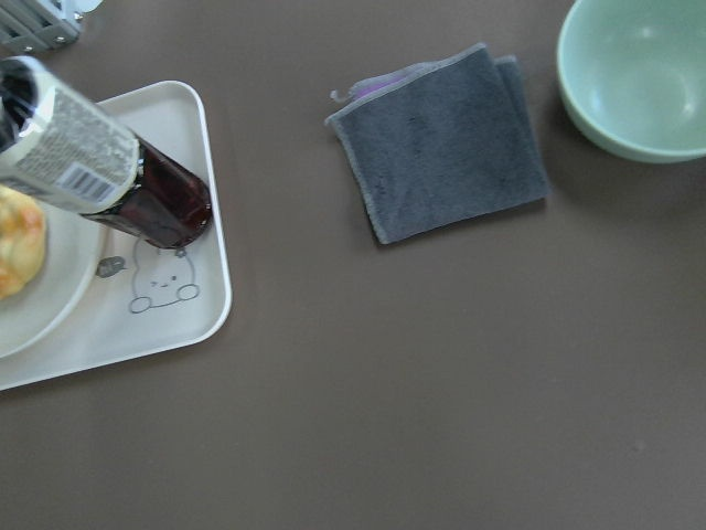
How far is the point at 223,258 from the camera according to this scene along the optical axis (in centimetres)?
38.4

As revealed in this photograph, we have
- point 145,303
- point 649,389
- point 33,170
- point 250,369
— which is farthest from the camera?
point 145,303

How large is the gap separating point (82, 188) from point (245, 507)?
0.239 metres

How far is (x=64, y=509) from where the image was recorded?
38.5cm

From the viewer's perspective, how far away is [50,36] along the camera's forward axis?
1.497ft

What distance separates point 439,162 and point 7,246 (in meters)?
0.342

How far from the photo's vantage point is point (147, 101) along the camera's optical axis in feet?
1.431

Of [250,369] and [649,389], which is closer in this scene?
[649,389]

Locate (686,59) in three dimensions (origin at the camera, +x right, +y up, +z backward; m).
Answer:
(0.229, 0.141, -0.350)

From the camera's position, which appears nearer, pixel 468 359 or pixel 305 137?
pixel 468 359

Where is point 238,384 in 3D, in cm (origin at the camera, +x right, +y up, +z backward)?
(-8.5, -9.0, -37.7)

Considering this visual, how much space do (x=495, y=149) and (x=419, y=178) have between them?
5.7 cm

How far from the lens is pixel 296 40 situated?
16.64 inches

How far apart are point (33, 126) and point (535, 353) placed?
0.316 metres

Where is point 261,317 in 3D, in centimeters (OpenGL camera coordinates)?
(-6.9, -4.1, -38.3)

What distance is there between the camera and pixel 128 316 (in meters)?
0.405

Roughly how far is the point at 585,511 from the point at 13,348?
44.5cm

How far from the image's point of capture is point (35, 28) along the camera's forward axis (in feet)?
1.460

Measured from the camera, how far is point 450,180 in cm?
36.6

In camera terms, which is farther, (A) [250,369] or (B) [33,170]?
(A) [250,369]

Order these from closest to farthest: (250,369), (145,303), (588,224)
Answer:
(588,224) → (250,369) → (145,303)

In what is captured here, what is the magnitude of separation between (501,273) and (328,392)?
148mm

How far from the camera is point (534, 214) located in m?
0.358
